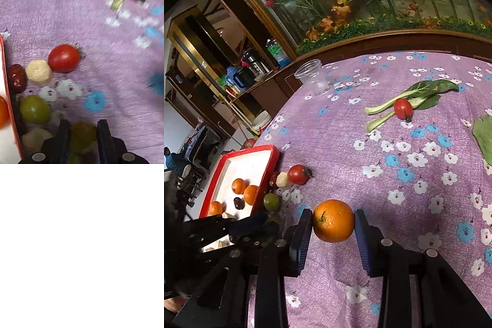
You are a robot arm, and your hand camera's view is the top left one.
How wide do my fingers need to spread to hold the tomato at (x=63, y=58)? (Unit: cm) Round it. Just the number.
3

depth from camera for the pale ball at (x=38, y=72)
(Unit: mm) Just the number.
165

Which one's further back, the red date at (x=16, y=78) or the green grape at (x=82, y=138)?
red date

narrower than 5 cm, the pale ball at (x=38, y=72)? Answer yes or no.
yes

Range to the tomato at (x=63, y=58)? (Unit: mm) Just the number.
167

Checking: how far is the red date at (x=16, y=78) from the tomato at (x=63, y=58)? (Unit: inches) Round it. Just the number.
2

